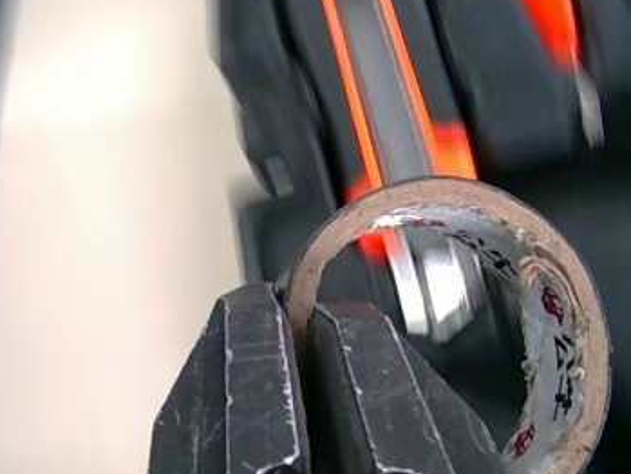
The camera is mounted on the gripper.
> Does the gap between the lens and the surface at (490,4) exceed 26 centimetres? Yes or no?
No
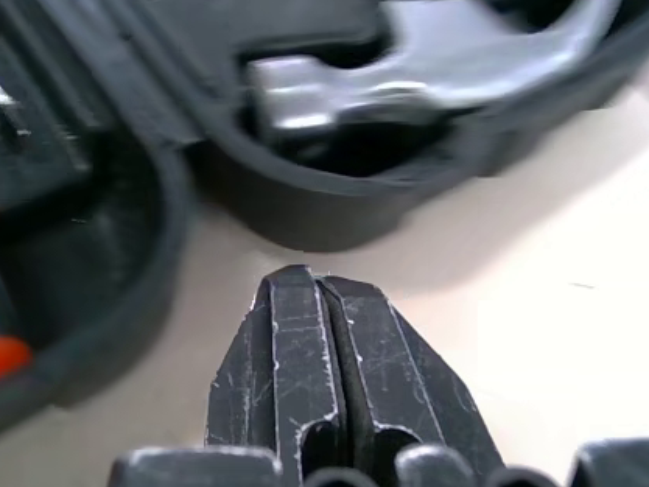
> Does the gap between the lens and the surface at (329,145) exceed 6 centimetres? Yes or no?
Yes
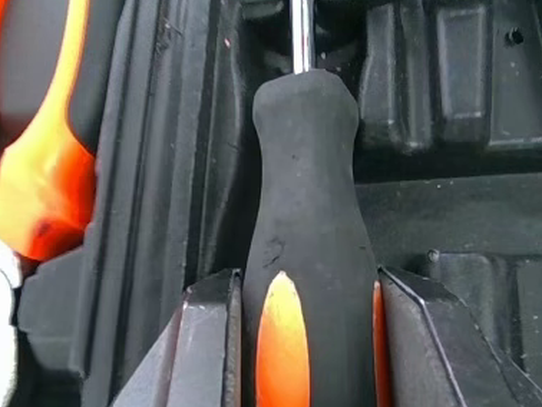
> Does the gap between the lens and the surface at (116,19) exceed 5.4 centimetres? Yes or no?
Yes
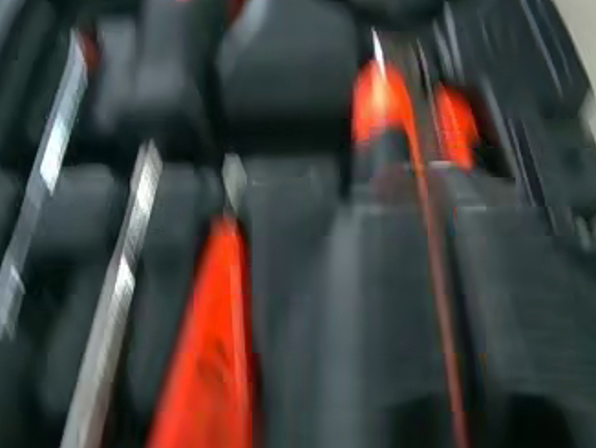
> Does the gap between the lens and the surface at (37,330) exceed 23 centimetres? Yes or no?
No
